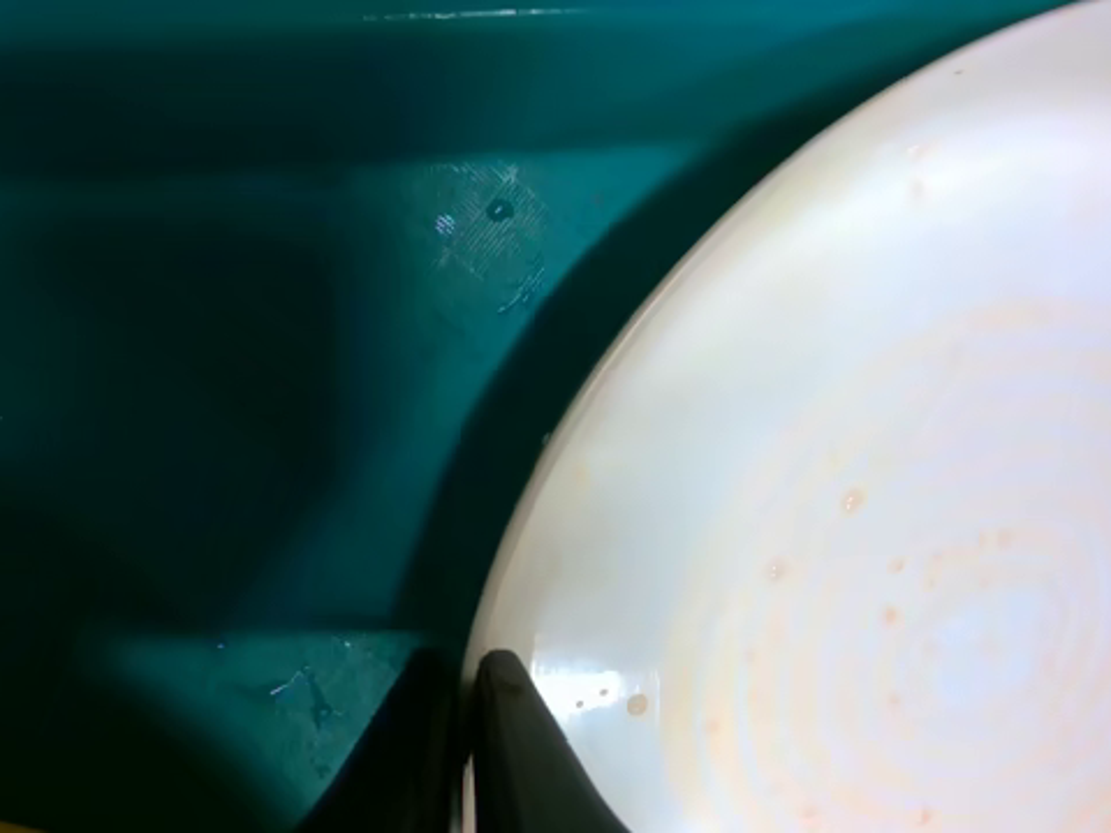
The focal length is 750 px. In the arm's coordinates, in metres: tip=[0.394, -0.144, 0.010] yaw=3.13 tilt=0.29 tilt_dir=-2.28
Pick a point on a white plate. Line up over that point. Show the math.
White plate: pixel (843, 588)
Going straight down, the gripper lands at: (442, 635)
Gap right in the picture: about 0.062 m
Gap up in the picture: about 0.004 m
Picture right, in the arm's axes = (cos(yaw), sin(yaw)) = (cos(3.13), sin(3.13)) = (-1.000, 0.012)
Picture up, in the arm's axes = (-sin(yaw), cos(yaw)) = (-0.012, -1.000)
Move = gap right * picture right + gap up * picture up = 0.062 * (-1.000, 0.012) + 0.004 * (-0.012, -1.000) = (-0.062, -0.003) m
Target = tip + move = (0.394, -0.144) + (-0.062, -0.003) = (0.332, -0.147) m
Length of the move = sqrt((-0.062)^2 + (-0.003)^2) = 0.062 m
Lined up before moving (within 0.02 m)? 0.062 >= 0.02, so no
